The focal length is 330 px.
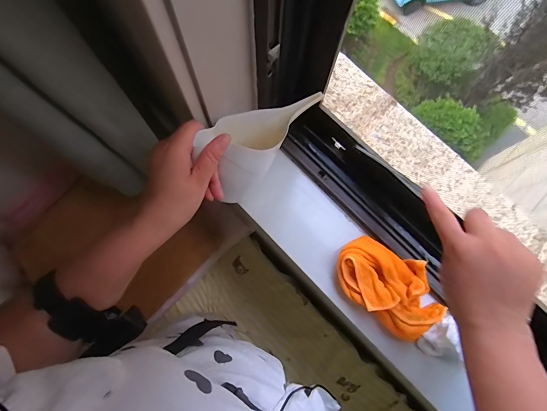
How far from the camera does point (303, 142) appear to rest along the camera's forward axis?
0.520m

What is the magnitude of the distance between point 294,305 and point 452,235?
572 mm

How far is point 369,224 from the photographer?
0.509 m

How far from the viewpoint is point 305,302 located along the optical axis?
2.828 feet

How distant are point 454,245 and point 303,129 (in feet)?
0.887

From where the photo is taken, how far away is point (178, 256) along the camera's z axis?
773 mm

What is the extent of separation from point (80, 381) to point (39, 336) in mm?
140

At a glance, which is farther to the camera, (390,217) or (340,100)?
(340,100)

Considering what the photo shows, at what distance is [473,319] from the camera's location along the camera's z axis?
329mm

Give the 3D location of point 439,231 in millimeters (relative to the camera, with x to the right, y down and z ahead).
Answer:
(181, 28, 366)

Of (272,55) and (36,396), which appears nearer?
(36,396)

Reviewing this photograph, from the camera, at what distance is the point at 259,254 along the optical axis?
2.914 ft

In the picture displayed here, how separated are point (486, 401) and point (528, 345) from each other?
7.0 centimetres

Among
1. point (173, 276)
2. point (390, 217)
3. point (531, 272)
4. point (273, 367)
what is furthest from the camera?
point (173, 276)

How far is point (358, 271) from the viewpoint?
45.7 cm

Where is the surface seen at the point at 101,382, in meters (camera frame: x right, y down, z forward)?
(-0.111, 0.114, 0.205)

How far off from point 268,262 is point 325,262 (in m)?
0.394

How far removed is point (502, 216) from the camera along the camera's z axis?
1.884 ft

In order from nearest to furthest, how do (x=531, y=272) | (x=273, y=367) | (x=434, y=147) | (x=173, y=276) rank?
(x=531, y=272) < (x=273, y=367) < (x=434, y=147) < (x=173, y=276)

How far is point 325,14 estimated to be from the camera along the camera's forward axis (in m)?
0.330

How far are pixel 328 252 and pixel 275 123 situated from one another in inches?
8.40

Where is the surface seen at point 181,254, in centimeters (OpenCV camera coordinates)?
(-22.3, 11.9, 77.6)

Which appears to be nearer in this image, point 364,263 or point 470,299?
point 470,299
